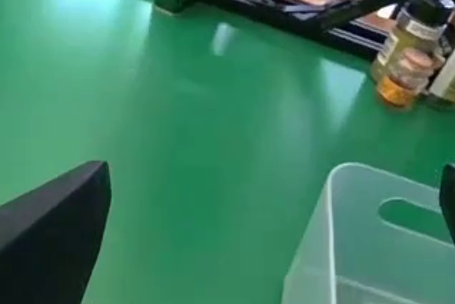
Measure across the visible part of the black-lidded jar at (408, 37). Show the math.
Physical size ≈ 4.7 cm
Edges: (392, 29), (435, 50)
Size in the image = √((435 - 392)² + (50 - 29)²) = 48 px
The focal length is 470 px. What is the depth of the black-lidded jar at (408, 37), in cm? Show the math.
Distance = focal length × physical size / size in the image = 470 × 4.7 / 48 = 46.0 cm
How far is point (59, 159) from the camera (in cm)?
30.2
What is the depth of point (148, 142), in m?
0.338
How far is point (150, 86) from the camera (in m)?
0.392
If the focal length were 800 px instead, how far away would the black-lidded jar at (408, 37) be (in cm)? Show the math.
Distance = focal length × physical size / size in the image = 800 × 4.7 / 48 = 78.3 cm
